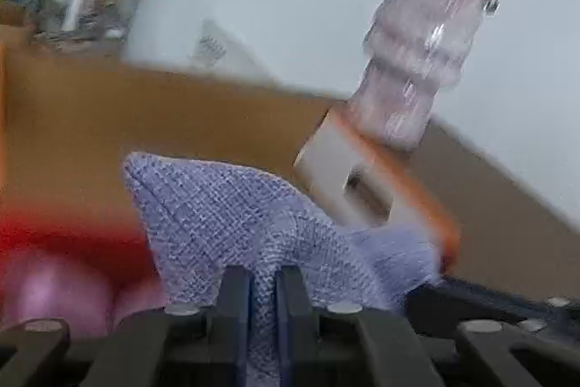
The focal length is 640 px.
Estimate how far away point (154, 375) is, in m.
0.076
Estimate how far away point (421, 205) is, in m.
0.496
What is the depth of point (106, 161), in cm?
51.9
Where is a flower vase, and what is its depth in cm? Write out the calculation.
Position in the image: (422, 36)
Opposite edges: (368, 33), (460, 72)
Apparent size = √((460 - 368)² + (72 - 33)²) = 100 px
True size ≈ 13.0 cm
Distance from the camera = focal length × true size / apparent size = 640 × 13.0 / 100 = 83.2 cm
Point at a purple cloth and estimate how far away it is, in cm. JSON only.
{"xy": [232, 224], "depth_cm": 14.3}
